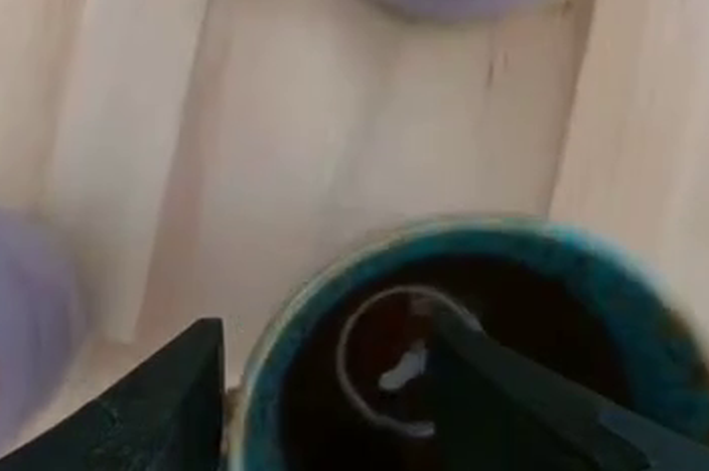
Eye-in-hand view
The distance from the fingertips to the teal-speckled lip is 76 millimetres.
